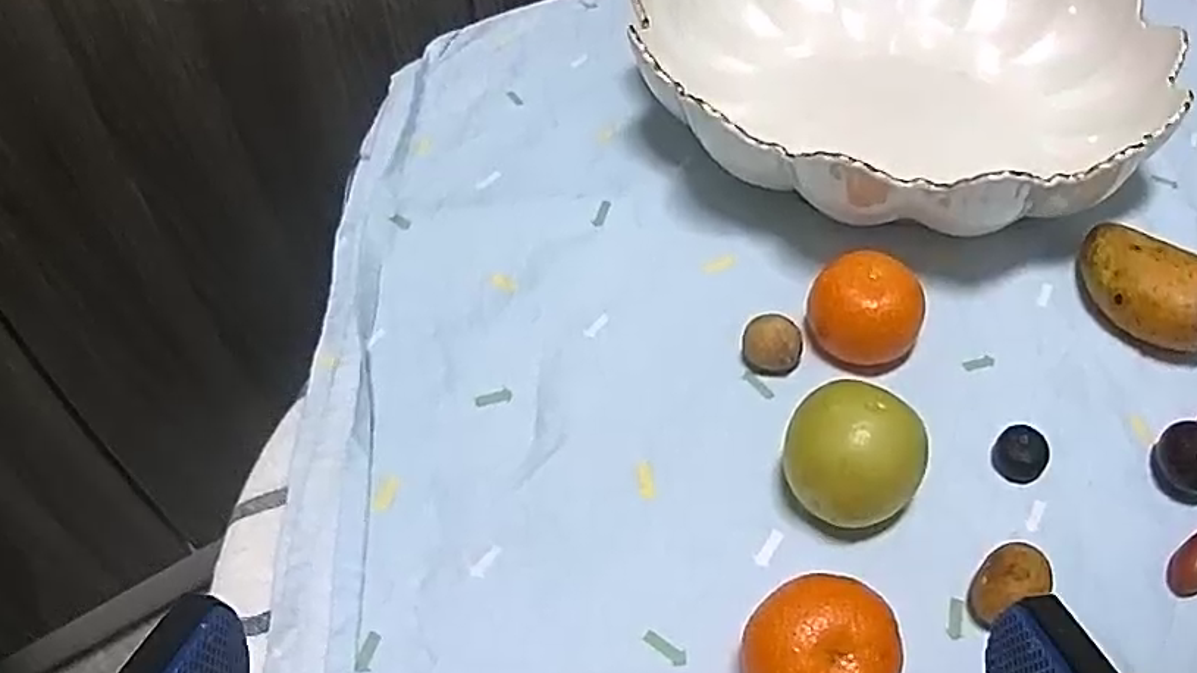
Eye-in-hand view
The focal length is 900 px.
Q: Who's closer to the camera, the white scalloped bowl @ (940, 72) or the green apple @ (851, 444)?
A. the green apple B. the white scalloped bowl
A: A
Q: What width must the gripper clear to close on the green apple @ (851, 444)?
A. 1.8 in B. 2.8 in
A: A
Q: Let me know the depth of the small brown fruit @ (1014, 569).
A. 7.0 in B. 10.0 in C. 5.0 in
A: B
